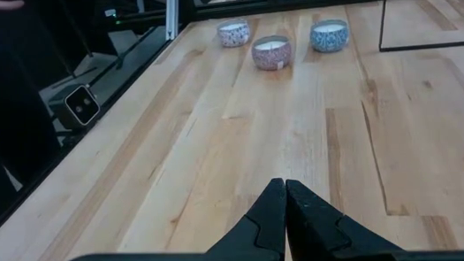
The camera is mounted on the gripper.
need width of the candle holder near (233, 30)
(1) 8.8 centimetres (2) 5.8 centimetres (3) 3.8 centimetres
2
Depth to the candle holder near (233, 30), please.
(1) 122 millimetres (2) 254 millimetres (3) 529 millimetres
3
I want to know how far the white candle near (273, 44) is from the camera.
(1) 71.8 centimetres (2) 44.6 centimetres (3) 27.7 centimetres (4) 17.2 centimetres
2
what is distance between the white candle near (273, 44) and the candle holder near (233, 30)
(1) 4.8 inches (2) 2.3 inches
1
